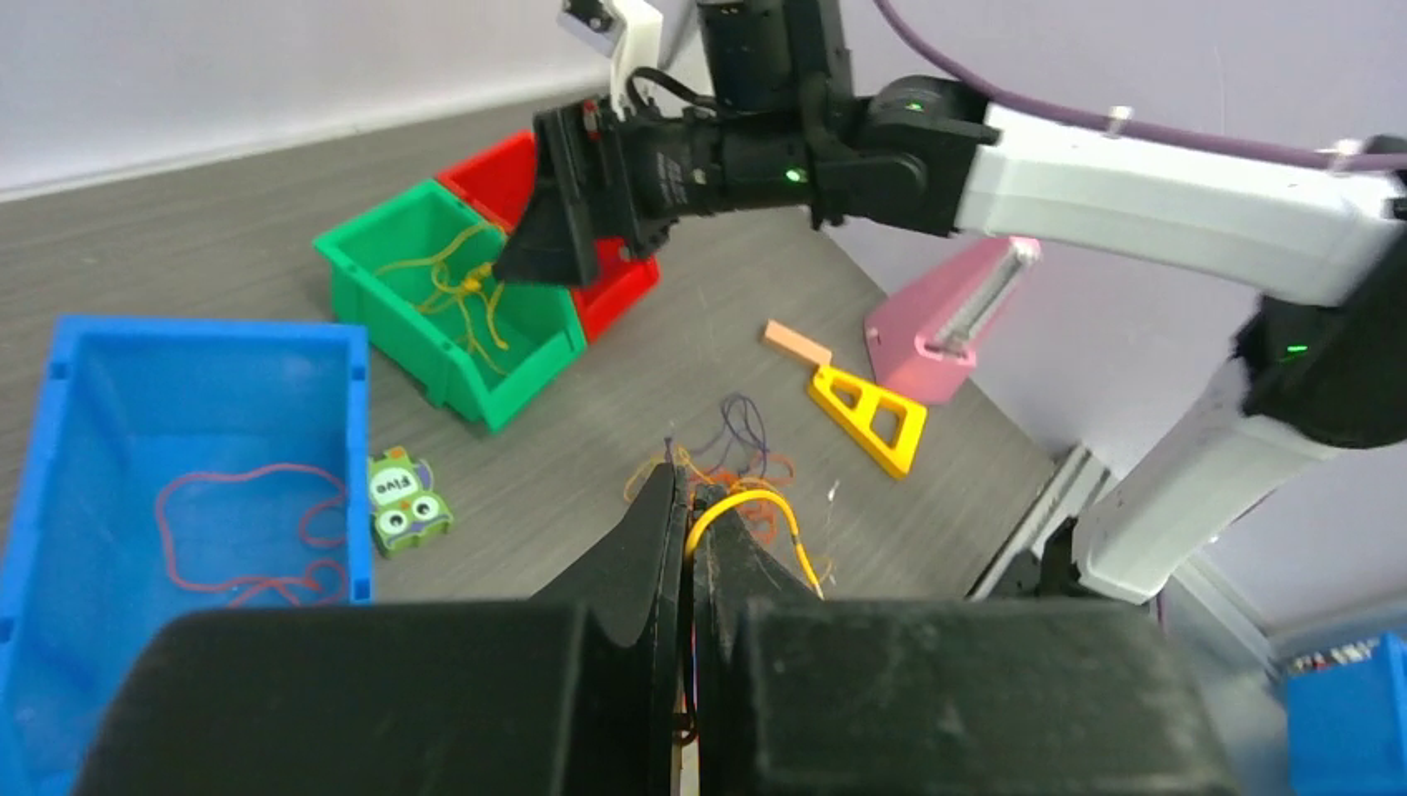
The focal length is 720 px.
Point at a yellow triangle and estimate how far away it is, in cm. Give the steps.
Location: (851, 413)
Opposite edges: (814, 400), (917, 445)
Size in pixels = sqrt((917 - 814)^2 + (445 - 400)^2) = 112 px
Physical size ≈ 11.5 cm
Distance = focal length * physical size / size in pixels = 720 * 11.5 / 112 = 73.9 cm
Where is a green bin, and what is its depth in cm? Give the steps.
Location: (452, 365)
Opposite edges: (357, 218), (543, 387)
Size in pixels = sqrt((543 - 357)^2 + (387 - 218)^2) = 251 px
Physical size ≈ 18.6 cm
Distance = focal length * physical size / size in pixels = 720 * 18.6 / 251 = 53.4 cm
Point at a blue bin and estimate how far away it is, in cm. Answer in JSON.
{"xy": [178, 398], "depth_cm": 44.4}
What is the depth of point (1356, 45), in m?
0.56
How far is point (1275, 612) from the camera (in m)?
0.79
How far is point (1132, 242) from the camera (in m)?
0.35
